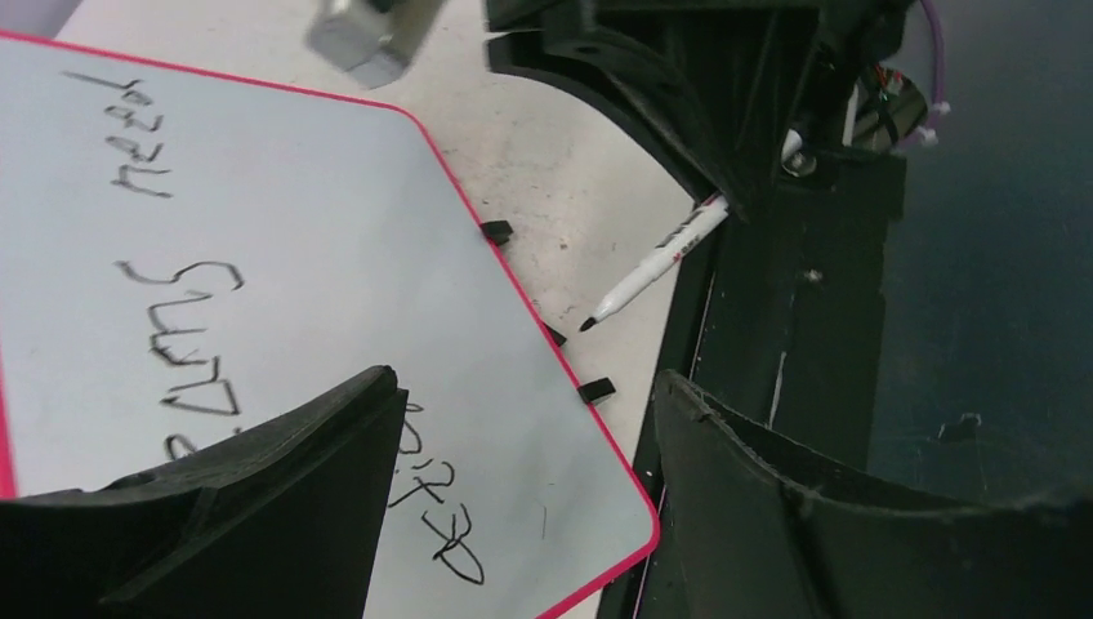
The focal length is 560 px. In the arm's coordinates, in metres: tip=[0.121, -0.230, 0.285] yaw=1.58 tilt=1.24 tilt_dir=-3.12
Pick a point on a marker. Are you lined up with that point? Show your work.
Marker: at (700, 225)
Where the gripper would land, going straight down: (552, 460)
Gap right in the image ≈ 0.065 m
Gap up in the image ≈ 0.075 m
Image right, in the arm's axes = (cos(yaw), sin(yaw)) = (cos(1.58), sin(1.58)) = (-0.009, 1.000)
Image up, in the arm's axes = (-sin(yaw), cos(yaw)) = (-1.000, -0.009)
Move = gap right × image right + gap up × image up = 0.065 × (-0.009, 1.000) + 0.075 × (-1.000, -0.009) = (-0.076, 0.064) m
New position = tip + move = (0.121, -0.230) + (-0.076, 0.064) = (0.045, -0.166) m
Length of the move = √((-0.076)² + 0.064²) = 0.099 m
Lined up (within 0.02 m)? 0.099 ≥ 0.02, so no
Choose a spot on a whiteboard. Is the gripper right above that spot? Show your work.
Whiteboard: at (248, 254)
Where the gripper would land, going straight down: (552, 460)
Gap right in the image ≈ -0.172 m
Gap up in the image ≈ 0.106 m
Image right, in the arm's axes = (cos(yaw), sin(yaw)) = (cos(1.58), sin(1.58)) = (-0.009, 1.000)
Image up, in the arm's axes = (-sin(yaw), cos(yaw)) = (-1.000, -0.009)
Move = gap right × image right + gap up × image up = -0.172 × (-0.009, 1.000) + 0.106 × (-1.000, -0.009) = (-0.104, -0.173) m
New position = tip + move = (0.121, -0.230) + (-0.104, -0.173) = (0.017, -0.403) m
Length of the move = √((-0.104)² + (-0.173)²) = 0.202 m
Lined up (within 0.02 m)? 0.202 ≥ 0.02, so no
